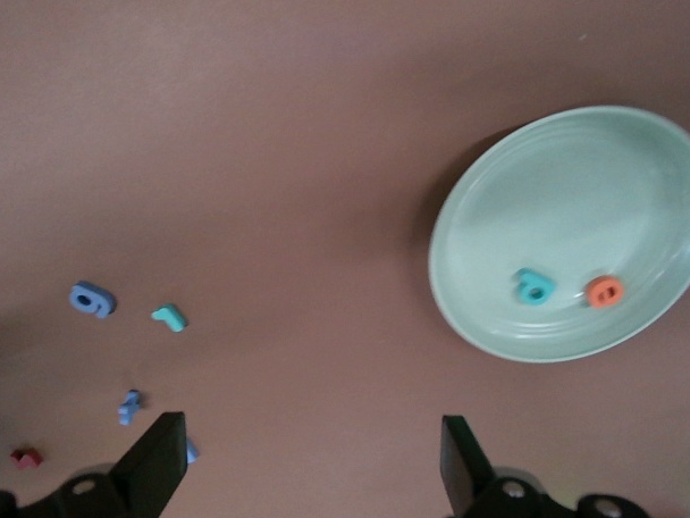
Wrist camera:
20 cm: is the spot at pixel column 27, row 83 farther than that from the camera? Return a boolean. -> True
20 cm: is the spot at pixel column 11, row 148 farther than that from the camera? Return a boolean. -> True
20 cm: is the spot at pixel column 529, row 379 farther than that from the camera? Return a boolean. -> True
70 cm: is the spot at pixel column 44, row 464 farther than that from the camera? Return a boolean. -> False
